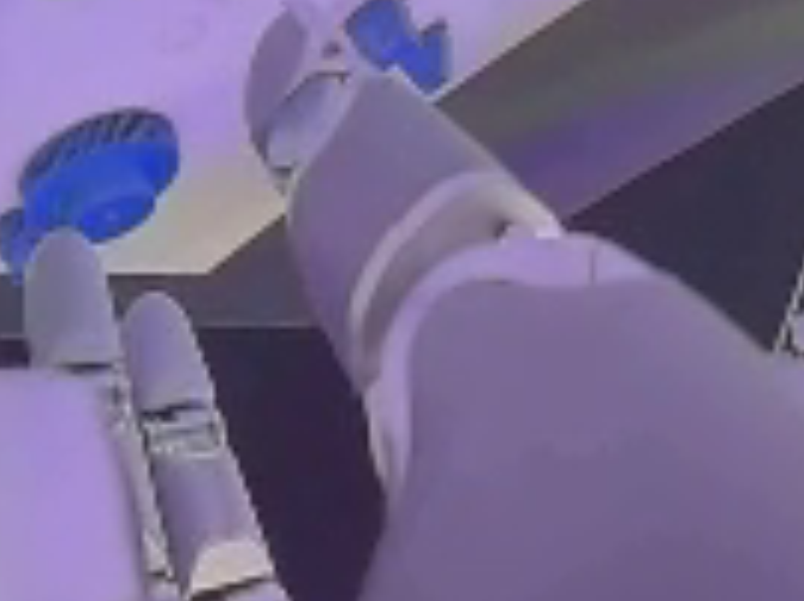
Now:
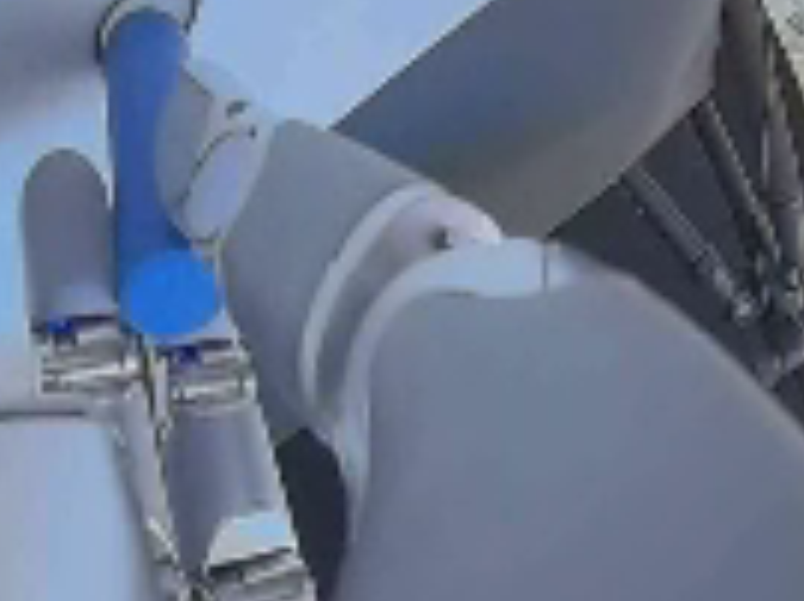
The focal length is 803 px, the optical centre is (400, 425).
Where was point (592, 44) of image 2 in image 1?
out of view
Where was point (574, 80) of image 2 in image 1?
out of view
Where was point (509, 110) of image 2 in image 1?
out of view
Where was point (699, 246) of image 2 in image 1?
out of view
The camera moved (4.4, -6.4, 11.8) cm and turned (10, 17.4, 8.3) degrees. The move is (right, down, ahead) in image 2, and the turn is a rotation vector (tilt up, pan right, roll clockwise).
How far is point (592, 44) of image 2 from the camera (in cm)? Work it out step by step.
In image 1: out of view, so can't triangulate
Depth ≈ 32.9 cm
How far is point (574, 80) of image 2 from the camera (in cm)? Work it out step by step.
In image 1: out of view, so can't triangulate
Depth ≈ 35.3 cm
